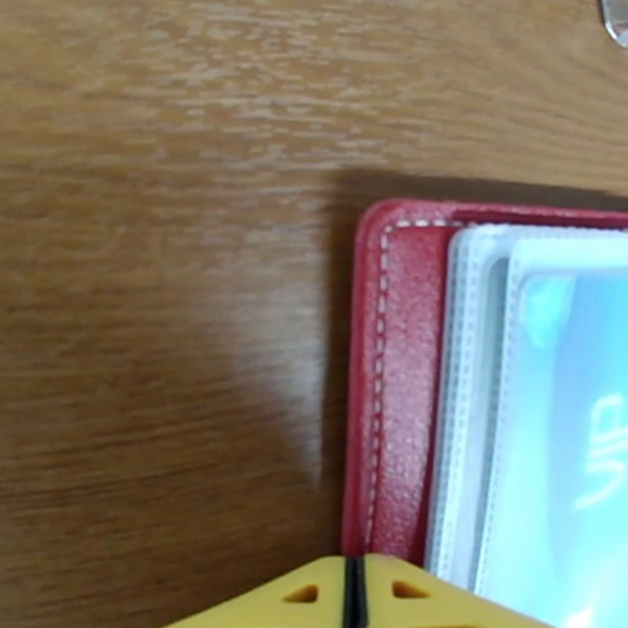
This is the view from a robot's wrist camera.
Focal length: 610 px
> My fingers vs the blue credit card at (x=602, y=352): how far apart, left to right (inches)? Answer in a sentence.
Seen from the wrist camera, the blue credit card at (x=602, y=352) is offset from the fingertips by 1.5 inches right.
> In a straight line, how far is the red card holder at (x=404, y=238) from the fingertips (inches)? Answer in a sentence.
The straight-line distance between the gripper tips and the red card holder at (x=404, y=238) is 2.1 inches.
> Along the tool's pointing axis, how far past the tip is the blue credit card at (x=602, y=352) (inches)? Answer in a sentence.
Only counting the approach direction, the blue credit card at (x=602, y=352) is forward of the fingertip plane by 0.8 inches.
